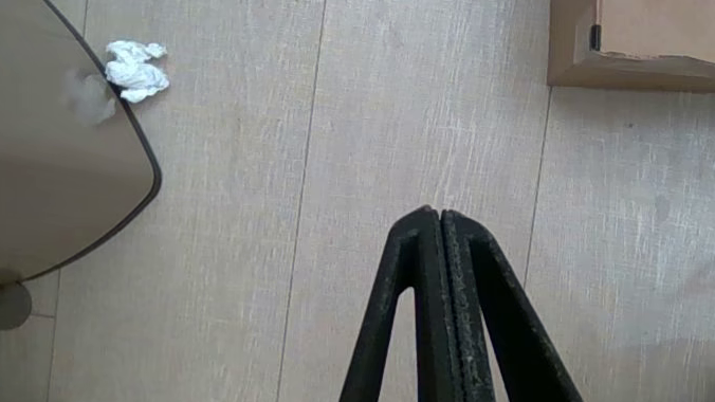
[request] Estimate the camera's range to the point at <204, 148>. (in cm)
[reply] 62.4 centimetres
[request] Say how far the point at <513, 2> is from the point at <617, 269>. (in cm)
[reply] 25.5 centimetres
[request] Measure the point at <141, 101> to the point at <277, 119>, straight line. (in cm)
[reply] 11.8 centimetres
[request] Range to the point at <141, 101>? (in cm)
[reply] 61.2 centimetres
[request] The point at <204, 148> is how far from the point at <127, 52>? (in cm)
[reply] 10.2 centimetres
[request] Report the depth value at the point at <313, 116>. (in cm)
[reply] 62.4 centimetres
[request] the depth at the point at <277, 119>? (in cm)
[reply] 62.4 centimetres
